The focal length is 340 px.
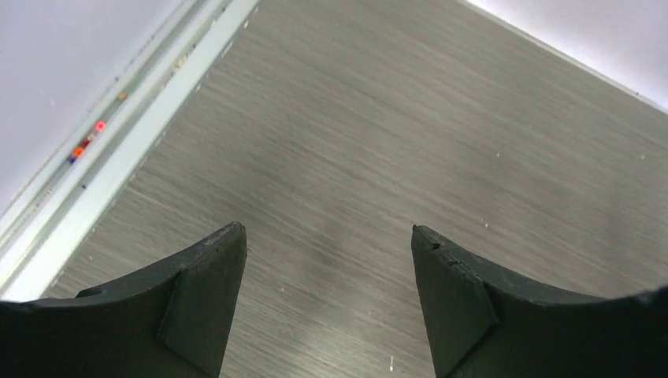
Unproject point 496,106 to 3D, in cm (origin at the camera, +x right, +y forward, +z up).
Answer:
(16.5, 34.2, 8.5)

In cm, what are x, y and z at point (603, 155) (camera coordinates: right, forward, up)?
(27.9, 34.8, 3.7)

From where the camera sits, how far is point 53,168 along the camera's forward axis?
10.17 inches

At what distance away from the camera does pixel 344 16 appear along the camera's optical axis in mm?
341

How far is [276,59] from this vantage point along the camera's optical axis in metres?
0.314

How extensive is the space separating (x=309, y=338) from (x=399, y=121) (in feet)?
0.664

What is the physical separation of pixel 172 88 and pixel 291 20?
13.1 cm

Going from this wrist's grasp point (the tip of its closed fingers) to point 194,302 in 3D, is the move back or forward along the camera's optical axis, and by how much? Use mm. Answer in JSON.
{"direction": "back", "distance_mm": 55}

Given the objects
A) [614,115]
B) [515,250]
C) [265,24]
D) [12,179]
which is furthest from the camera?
[614,115]

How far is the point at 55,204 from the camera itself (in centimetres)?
24.9

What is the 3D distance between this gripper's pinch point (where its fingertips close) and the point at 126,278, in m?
0.081

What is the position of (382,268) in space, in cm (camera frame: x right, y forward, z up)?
(4.0, 27.6, -6.3)

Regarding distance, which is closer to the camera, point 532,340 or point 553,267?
point 532,340

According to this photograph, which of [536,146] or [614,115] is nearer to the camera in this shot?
[536,146]

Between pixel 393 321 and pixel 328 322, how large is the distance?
52 mm

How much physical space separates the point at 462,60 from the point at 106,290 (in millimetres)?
367

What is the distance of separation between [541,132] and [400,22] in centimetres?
18.3

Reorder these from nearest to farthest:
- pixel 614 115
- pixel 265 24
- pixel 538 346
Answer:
pixel 538 346 → pixel 265 24 → pixel 614 115

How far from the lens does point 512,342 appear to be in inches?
2.62

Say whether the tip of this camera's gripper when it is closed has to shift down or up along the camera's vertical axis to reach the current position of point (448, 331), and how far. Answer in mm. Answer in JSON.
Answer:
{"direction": "down", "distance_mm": 24}

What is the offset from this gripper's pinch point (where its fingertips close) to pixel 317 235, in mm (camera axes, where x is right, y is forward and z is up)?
(-11, 125, -18)

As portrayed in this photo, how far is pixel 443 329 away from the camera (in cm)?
10.6

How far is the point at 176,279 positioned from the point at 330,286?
0.191 metres

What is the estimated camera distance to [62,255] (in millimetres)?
240

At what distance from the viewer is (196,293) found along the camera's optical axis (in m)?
0.096

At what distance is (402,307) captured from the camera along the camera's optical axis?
0.270 metres
